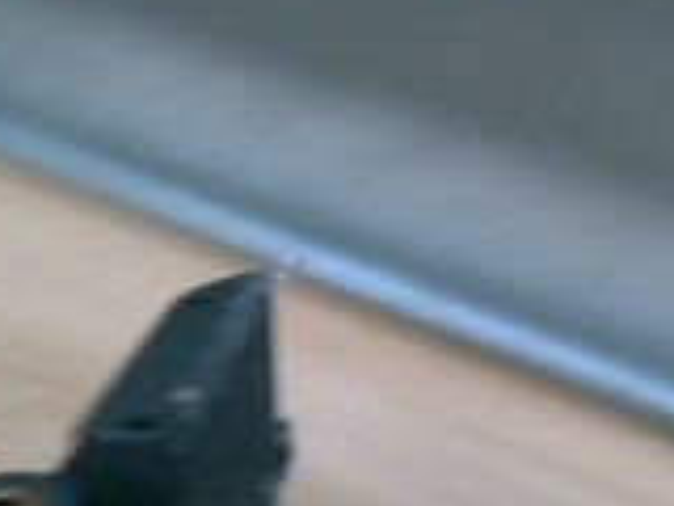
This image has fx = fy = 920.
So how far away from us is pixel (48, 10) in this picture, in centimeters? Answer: 32.5 centimeters from the camera.
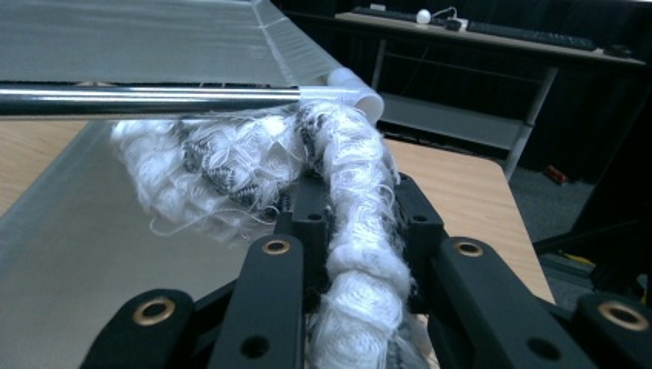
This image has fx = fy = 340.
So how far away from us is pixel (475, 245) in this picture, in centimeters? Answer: 7.3 centimeters from the camera.
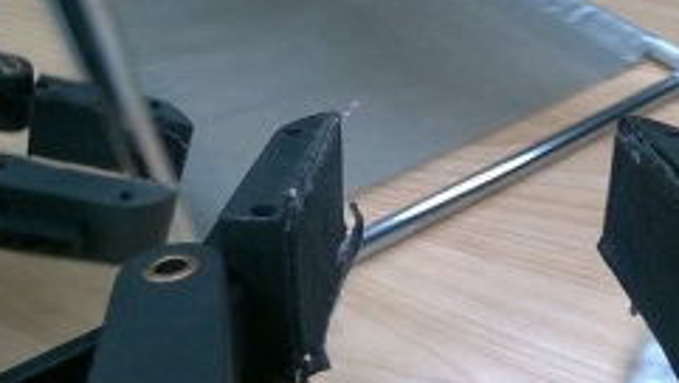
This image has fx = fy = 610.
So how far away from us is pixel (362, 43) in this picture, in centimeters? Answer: 34.2 centimeters from the camera.
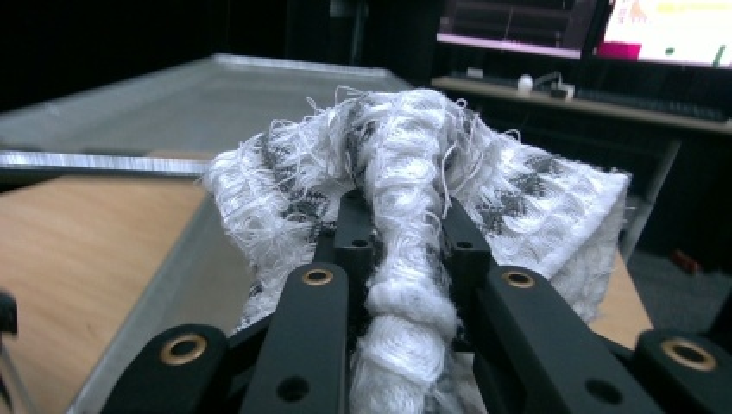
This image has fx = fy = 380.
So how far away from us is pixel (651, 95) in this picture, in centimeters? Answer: 140.4 centimeters from the camera.
